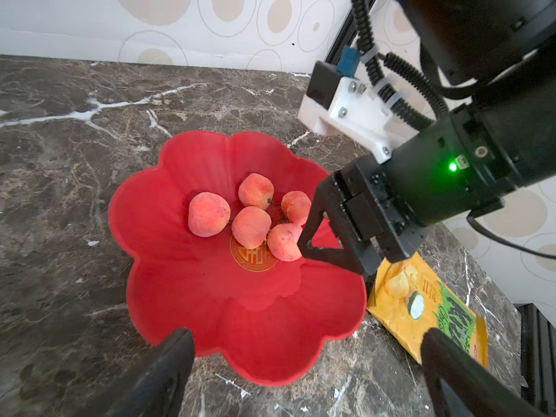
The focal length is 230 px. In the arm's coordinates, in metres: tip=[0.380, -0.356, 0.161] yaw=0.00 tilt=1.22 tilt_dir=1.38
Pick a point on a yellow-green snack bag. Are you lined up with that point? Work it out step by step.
Yellow-green snack bag: pixel (413, 303)
Where the gripper would land if it went straight down: (242, 373)
Offset right in the image ≈ 0.225 m
Offset up in the image ≈ 0.090 m
Image right, in the arm's axes = (cos(yaw), sin(yaw)) = (cos(0.00), sin(0.00)) = (1.000, 0.000)
Image up, in the arm's axes = (-sin(yaw), cos(yaw)) = (0.000, 1.000)
Move = offset right × image right + offset up × image up = 0.225 × (1.000, 0.000) + 0.090 × (0.000, 1.000) = (0.225, 0.090) m
Target = tip + move = (0.380, -0.356) + (0.225, 0.090) = (0.605, -0.266) m
Length of the move = √(0.225² + 0.090²) = 0.242 m
Lined up (within 0.02 m)? 0.242 ≥ 0.02, so no
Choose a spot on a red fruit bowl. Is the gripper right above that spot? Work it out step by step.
Red fruit bowl: pixel (262, 309)
Where the gripper would land if it went straight down: (242, 373)
Offset right in the image ≈ 0.023 m
Offset up in the image ≈ 0.059 m
Image right, in the arm's axes = (cos(yaw), sin(yaw)) = (cos(0.00), sin(0.00)) = (1.000, 0.000)
Image up, in the arm's axes = (-sin(yaw), cos(yaw)) = (0.000, 1.000)
Move = offset right × image right + offset up × image up = 0.023 × (1.000, 0.000) + 0.059 × (0.000, 1.000) = (0.023, 0.059) m
Target = tip + move = (0.380, -0.356) + (0.023, 0.059) = (0.403, -0.297) m
Length of the move = √(0.023² + 0.059²) = 0.063 m
Lined up (within 0.02 m)? 0.063 ≥ 0.02, so no
